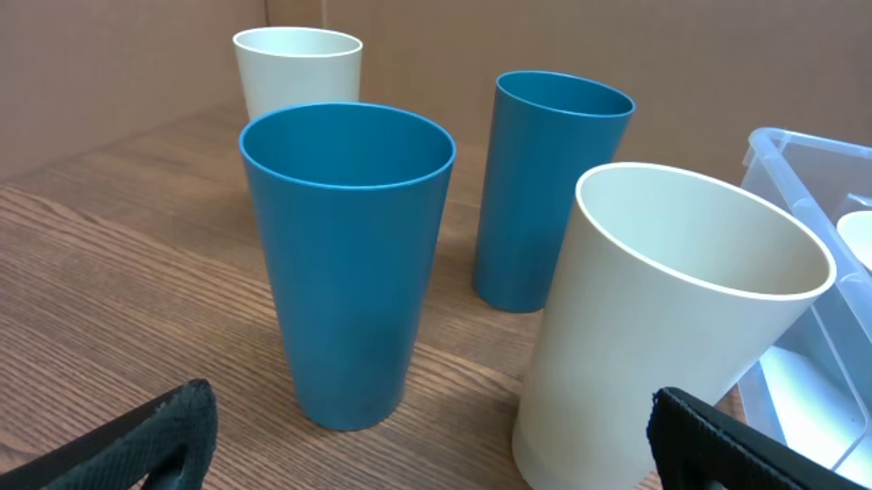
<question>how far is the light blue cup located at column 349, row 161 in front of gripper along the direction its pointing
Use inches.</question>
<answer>Approx. 6.4in.</answer>
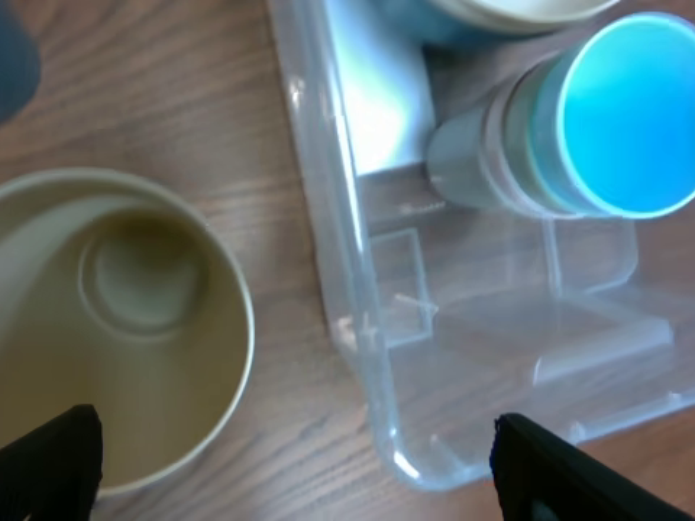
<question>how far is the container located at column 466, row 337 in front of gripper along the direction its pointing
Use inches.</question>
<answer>Approx. 8.1in.</answer>
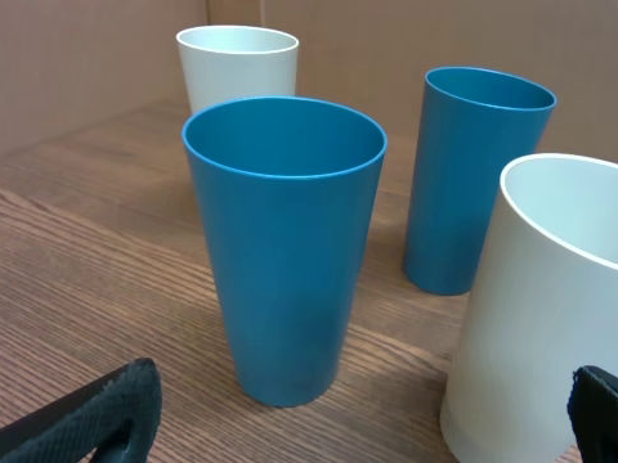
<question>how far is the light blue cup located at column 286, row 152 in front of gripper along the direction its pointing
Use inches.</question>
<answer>Approx. 6.4in.</answer>
